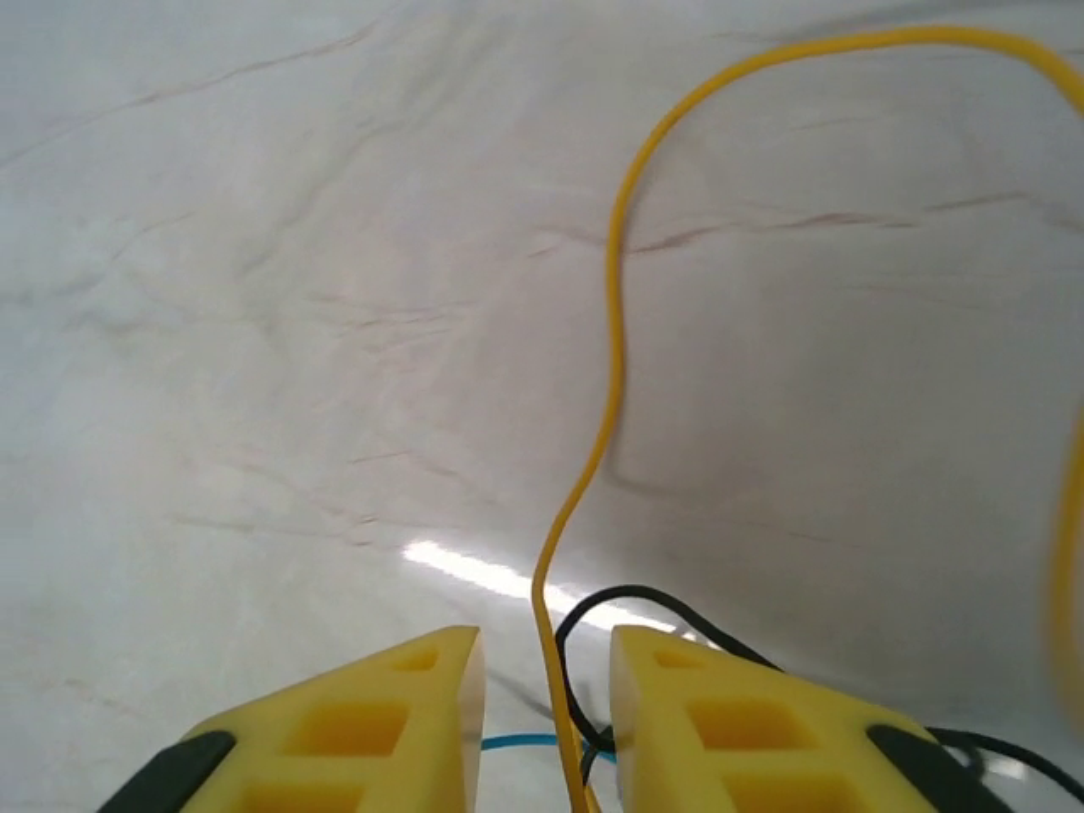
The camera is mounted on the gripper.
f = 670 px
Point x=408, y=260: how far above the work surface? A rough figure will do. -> 0 mm
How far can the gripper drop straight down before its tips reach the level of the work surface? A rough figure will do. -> 28 mm
